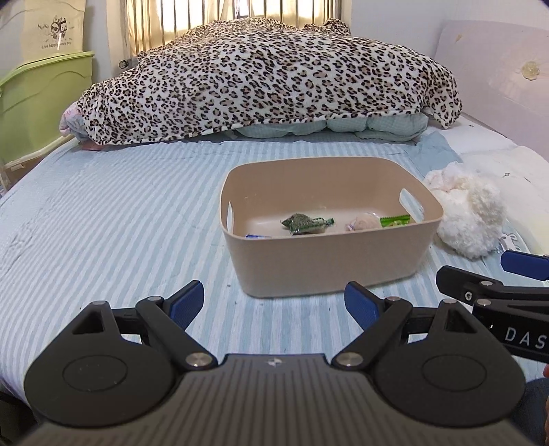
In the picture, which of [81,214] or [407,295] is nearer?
[407,295]

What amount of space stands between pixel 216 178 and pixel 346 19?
1.304 meters

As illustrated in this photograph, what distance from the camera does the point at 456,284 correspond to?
128 mm

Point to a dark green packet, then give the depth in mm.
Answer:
[304, 221], 431 mm

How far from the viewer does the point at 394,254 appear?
300 mm

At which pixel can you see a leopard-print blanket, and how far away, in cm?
[268,79], 68.4 cm

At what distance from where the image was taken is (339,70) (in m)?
0.666

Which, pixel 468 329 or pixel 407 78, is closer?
pixel 468 329

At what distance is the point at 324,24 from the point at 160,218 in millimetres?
1434

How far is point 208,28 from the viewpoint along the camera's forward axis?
1.240 m

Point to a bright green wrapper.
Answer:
[395,220]

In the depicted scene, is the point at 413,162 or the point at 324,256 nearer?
the point at 324,256

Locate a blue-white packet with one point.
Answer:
(257, 236)

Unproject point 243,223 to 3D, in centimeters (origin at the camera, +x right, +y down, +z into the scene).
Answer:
(-5.5, -0.1, 44.7)

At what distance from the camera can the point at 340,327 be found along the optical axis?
0.981 ft

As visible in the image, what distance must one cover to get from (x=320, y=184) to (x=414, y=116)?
0.579 meters

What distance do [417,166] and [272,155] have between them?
428mm

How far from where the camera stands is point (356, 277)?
0.319 m

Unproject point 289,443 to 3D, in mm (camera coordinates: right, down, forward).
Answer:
(3, 41, 35)

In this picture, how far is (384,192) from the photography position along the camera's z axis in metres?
0.447

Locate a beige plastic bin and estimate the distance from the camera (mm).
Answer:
(326, 264), 293 mm

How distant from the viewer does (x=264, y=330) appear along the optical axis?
29.8 cm
